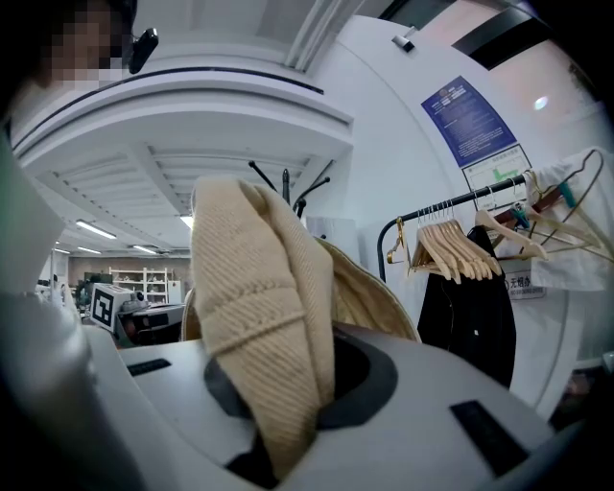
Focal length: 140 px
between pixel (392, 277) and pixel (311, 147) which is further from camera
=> Looks like pixel (311, 147).
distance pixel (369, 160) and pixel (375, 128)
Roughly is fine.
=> approx 25 cm
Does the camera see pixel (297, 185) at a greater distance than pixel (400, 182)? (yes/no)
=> Yes.
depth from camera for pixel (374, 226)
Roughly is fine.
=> Its depth is about 90 cm.
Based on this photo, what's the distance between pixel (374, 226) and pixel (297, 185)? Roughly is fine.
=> I get 139 cm.
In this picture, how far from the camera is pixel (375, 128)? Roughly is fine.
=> Depth: 81 cm.
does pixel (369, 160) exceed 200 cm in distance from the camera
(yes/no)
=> No.
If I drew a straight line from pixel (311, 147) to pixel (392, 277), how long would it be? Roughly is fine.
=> The distance is about 116 cm.
